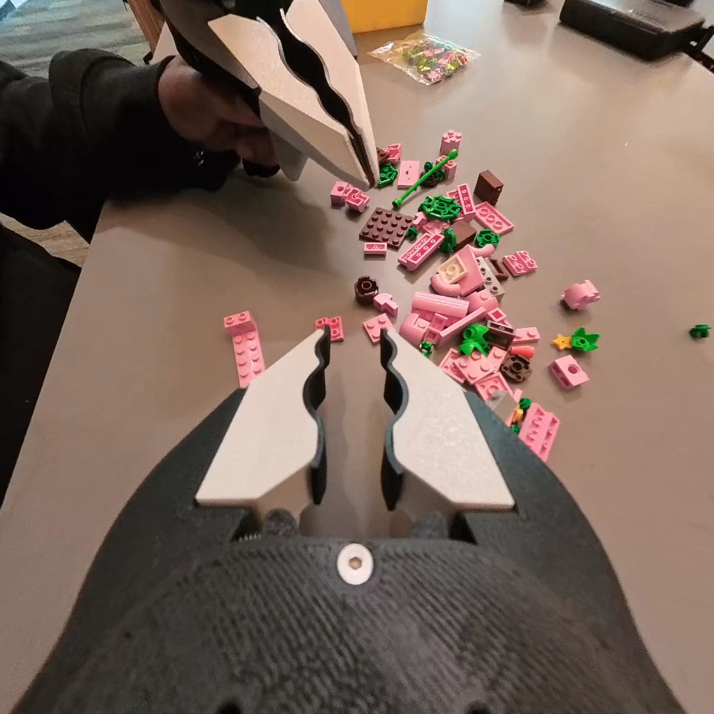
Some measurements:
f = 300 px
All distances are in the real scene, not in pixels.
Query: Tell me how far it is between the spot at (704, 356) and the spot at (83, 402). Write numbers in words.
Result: Three hundred sixty-one millimetres.
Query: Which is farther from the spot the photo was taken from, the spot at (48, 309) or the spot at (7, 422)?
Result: The spot at (48, 309).
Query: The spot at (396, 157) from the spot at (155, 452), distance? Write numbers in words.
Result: Two hundred seventy-seven millimetres.
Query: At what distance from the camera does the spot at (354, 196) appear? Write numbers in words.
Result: Two hundred thirty-two millimetres.
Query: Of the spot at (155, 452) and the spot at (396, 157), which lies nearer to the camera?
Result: The spot at (155, 452).
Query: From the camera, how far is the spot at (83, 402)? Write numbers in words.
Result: One hundred eighty-one millimetres.
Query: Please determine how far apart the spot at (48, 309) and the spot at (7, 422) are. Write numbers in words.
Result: Eighty-three millimetres.
